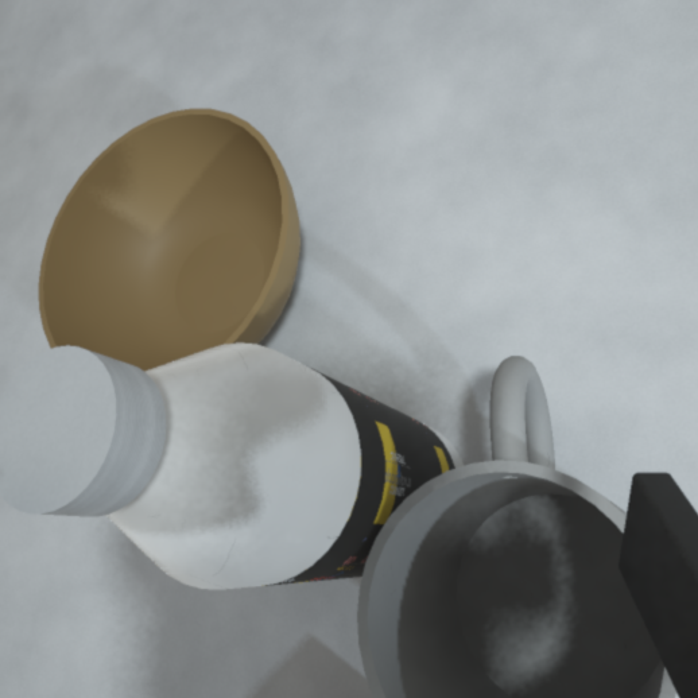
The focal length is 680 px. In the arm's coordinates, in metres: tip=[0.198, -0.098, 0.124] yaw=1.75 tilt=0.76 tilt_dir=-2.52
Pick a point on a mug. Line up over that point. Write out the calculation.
Mug: pixel (505, 582)
Going straight down, the gripper lands at: (501, 533)
Offset right in the picture ≈ 0.001 m
Offset up in the picture ≈ -0.016 m
Picture right, in the arm's axes = (cos(yaw), sin(yaw)) = (cos(1.75), sin(1.75)) = (-0.178, 0.984)
Picture up, in the arm's axes = (-sin(yaw), cos(yaw)) = (-0.984, -0.178)
Move = offset right * picture right + offset up * picture up = 0.001 * (-0.178, 0.984) + (-0.016) * (-0.984, -0.178) = (0.016, 0.004) m
Target = tip + move = (0.198, -0.098) + (0.016, 0.004) = (0.214, -0.094) m
Length of the move = sqrt(0.016^2 + 0.004^2) = 0.016 m
Lined up before the move (within 0.02 m)? 0.016 < 0.02, so yes
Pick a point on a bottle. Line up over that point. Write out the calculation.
Bottle: pixel (216, 461)
Going straight down, the gripper lands at: (501, 533)
Offset right in the picture ≈ -0.025 m
Offset up in the picture ≈ 0.012 m
Picture right, in the arm's axes = (cos(yaw), sin(yaw)) = (cos(1.75), sin(1.75)) = (-0.178, 0.984)
Picture up, in the arm's axes = (-sin(yaw), cos(yaw)) = (-0.984, -0.178)
Move = offset right * picture right + offset up * picture up = -0.025 * (-0.178, 0.984) + 0.012 * (-0.984, -0.178) = (-0.007, -0.027) m
Target = tip + move = (0.198, -0.098) + (-0.007, -0.027) = (0.191, -0.125) m
Length of the move = sqrt((-0.007)^2 + (-0.027)^2) = 0.028 m
Lined up before the move (within 0.02 m)? 0.028 >= 0.02, so no
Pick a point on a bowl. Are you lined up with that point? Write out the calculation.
Bowl: pixel (173, 243)
Going straight down, the gripper lands at: (501, 533)
Offset right in the picture ≈ -0.162 m
Offset up in the picture ≈ 0.142 m
Picture right, in the arm's axes = (cos(yaw), sin(yaw)) = (cos(1.75), sin(1.75)) = (-0.178, 0.984)
Picture up, in the arm's axes = (-sin(yaw), cos(yaw)) = (-0.984, -0.178)
Move = offset right * picture right + offset up * picture up = -0.162 * (-0.178, 0.984) + 0.142 * (-0.984, -0.178) = (-0.111, -0.185) m
Target = tip + move = (0.198, -0.098) + (-0.111, -0.185) = (0.087, -0.283) m
Length of the move = sqrt((-0.111)^2 + (-0.185)^2) = 0.216 m
Lined up (within 0.02 m)? 0.216 >= 0.02, so no
